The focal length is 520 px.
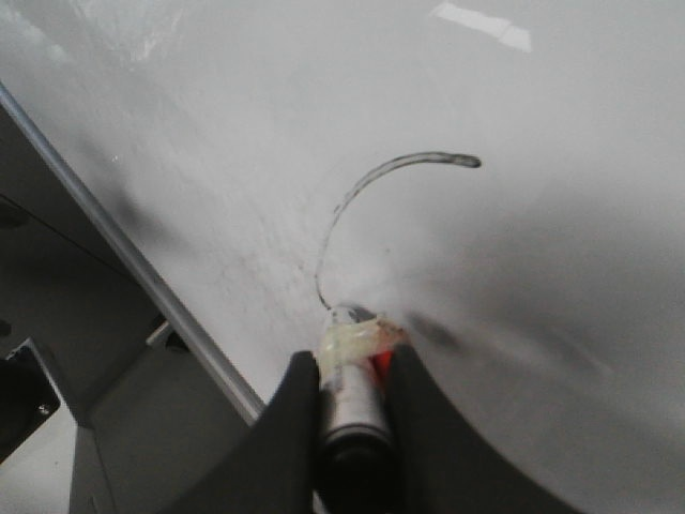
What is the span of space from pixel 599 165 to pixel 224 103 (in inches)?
6.62

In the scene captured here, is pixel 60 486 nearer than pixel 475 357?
No

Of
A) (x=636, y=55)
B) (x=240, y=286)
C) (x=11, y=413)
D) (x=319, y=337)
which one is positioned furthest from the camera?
(x=11, y=413)

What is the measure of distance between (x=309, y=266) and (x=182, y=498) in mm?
163

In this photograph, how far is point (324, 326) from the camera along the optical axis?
8.92 inches

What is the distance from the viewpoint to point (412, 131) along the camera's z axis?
0.17 m

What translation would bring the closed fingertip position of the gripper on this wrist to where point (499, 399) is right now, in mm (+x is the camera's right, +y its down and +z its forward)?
(49, 19, 56)

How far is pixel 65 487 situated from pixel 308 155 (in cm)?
39.6

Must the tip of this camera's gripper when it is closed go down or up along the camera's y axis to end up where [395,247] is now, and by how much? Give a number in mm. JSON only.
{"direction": "up", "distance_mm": 31}

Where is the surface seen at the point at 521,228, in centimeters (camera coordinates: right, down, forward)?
(5.0, -0.5, 15.1)

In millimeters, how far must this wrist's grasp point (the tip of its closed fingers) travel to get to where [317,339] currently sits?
120

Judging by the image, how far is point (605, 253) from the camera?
0.448 feet

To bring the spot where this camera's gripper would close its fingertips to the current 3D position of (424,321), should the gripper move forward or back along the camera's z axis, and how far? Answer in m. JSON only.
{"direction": "forward", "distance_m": 0.070}

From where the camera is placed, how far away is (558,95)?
0.442 feet

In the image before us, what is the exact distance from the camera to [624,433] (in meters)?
0.14

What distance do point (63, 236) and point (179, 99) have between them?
3.050 ft

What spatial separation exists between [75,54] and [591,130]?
0.35 metres

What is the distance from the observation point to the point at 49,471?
0.44m

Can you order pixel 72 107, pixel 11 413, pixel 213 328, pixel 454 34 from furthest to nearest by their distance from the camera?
pixel 11 413, pixel 72 107, pixel 213 328, pixel 454 34

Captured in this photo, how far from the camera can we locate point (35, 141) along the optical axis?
0.47 metres

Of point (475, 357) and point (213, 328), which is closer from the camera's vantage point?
point (475, 357)

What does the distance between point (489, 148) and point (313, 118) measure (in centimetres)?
7.6

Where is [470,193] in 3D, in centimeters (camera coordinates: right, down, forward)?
(3.8, -1.6, 16.1)

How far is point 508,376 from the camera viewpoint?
0.17 metres

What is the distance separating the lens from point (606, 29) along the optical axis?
0.404ft

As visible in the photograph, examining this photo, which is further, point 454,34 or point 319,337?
point 319,337

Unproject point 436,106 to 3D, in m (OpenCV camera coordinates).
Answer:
(0.027, -0.043, 0.161)
